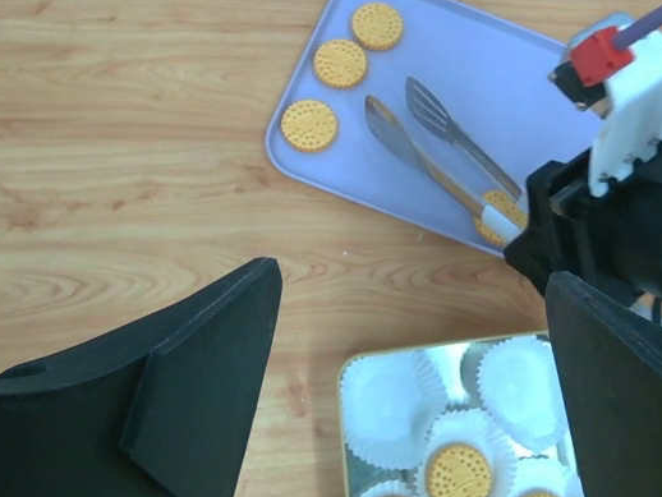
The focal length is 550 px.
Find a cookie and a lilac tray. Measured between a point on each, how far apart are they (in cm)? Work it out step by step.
Cookie: pixel (375, 18), depth ≈ 51.2 cm
Lilac tray: pixel (481, 59), depth ≈ 52.4 cm
Difference across the image ≈ 10.6 cm
Depth difference = 52.4 − 51.2 = 1.2 cm
Total distance = √(difference across the image² + depth difference²) = √(10.6² + 1.2²) = 10.7 cm
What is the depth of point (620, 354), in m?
0.095
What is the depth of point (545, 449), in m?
0.423
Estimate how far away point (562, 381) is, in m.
0.130
